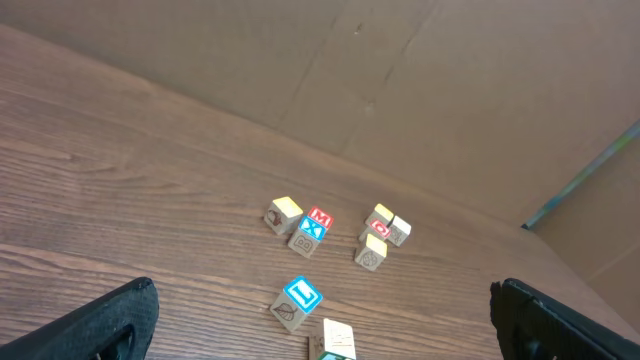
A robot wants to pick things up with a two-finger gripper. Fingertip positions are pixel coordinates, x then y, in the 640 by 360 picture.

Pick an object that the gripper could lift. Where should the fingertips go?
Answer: [[349, 247], [383, 266]]

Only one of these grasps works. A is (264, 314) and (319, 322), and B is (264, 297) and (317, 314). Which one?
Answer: B

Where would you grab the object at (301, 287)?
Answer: [[256, 302], [324, 315]]

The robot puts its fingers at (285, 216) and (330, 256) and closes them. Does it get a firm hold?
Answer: No

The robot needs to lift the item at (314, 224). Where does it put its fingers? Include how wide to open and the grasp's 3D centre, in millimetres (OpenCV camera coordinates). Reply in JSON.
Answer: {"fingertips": [[285, 249], [332, 233]], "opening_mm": 89, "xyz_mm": [-12, 72, 395]}

